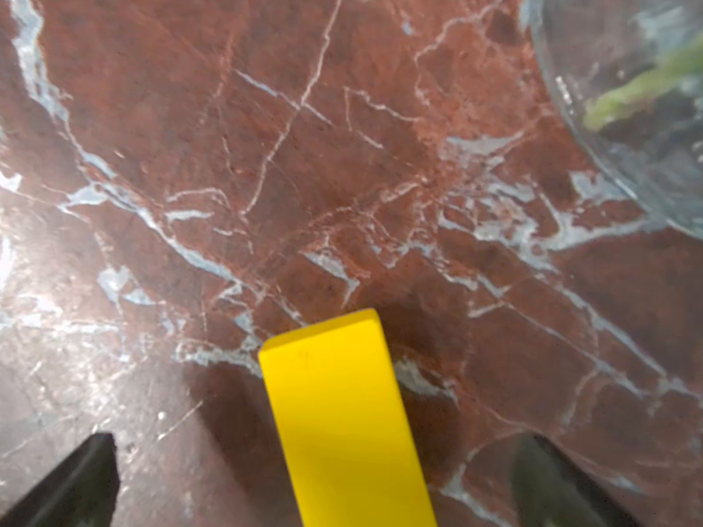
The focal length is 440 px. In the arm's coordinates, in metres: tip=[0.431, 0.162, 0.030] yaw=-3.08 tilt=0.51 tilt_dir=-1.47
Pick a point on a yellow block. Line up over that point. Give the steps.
Yellow block: at (358, 485)
Where the gripper would land: (316, 430)
Gap right in the image ≈ 0.010 m
Gap up in the image ≈ -0.012 m
Image right, in the arm's axes = (cos(yaw), sin(yaw)) = (cos(-3.08), sin(-3.08)) = (-0.998, -0.062)
Image up, in the arm's axes = (-sin(yaw), cos(yaw)) = (0.062, -0.998)
Move = gap right × image right + gap up × image up = 0.010 × (-0.998, -0.062) + (-0.012) × (0.062, -0.998) = (-0.011, 0.011) m
Goal = tip + move = (0.431, 0.162) + (-0.011, 0.011) = (0.420, 0.173) m
Length of the move = √((-0.011)² + 0.011²) = 0.016 m
Lined up to begin with (within 0.02 m)? 0.016 < 0.02, so yes
